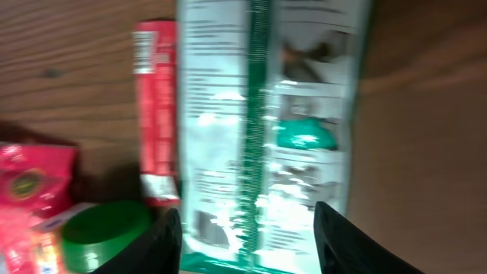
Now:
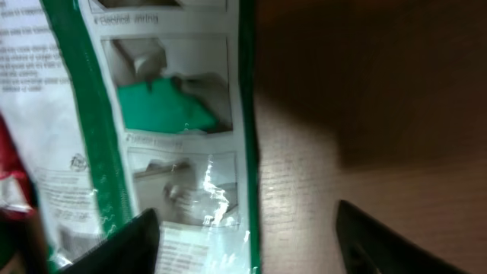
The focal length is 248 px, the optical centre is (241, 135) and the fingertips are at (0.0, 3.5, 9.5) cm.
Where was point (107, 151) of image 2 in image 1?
[258, 159]
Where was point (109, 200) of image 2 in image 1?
[247, 192]
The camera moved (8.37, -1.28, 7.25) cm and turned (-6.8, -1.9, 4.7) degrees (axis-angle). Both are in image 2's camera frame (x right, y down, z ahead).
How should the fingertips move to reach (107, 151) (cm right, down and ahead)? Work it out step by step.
In image 1: (258, 159)
Lens distortion: small
With the camera's turn undone = (258, 159) rotated by (6.8, 1.9, -4.7) degrees = (267, 128)
Shift in x = 267 − 107 = 160 px
Pixels from centre = 267 − 241 = 26 px
Depth = (focal length × move right − pixels from centre × move ahead) ÷ shift = (248 × 8.37 − 26 × 7.25) ÷ 160 = (2075.76 − 188.5) ÷ 160 = 1887.26 ÷ 160 = 11.8 cm
Right of the camera = (x − centre x) × depth ÷ focal length = (107 − 241) × 11.8 ÷ 248 = -6.4 cm
Down from the camera = (y − centre y) × depth ÷ focal length = (151 − 135) × 11.8 ÷ 248 = 0.8 cm
Offset = (right, down, depth) − fingertips = (-6.4, 0.8, 11.8) − (0.0, 3.5, 9.5) = (-6.4, -2.7, 2.3) cm
Between the fingers? no
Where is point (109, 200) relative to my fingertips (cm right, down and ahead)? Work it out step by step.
In image 1: (247, 192)
Lens distortion: small
With the camera's turn undone = (247, 192) rotated by (6.8, 1.9, -4.7) degrees = (258, 161)
Shift in x = 258 − 109 = 149 px
Pixels from centre = 258 − 241 = 17 px
Depth = (focal length × move right − pixels from centre × move ahead) ÷ shift = (248 × 8.37 − 17 × 7.25) ÷ 149 = (2075.76 − 123.25) ÷ 149 = 1952.51 ÷ 149 = 13.1 cm
Right of the camera = (x − centre x) × depth ÷ focal length = (109 − 241) × 13.1 ÷ 248 = -7.0 cm
Down from the camera = (y − centre y) × depth ÷ focal length = (200 − 135) × 13.1 ÷ 248 = 3.4 cm
Offset = (right, down, depth) − fingertips = (-7.0, 3.4, 13.1) − (0.0, 3.5, 9.5) = (-7.0, -0.1, 3.6) cm
Between the fingers? no
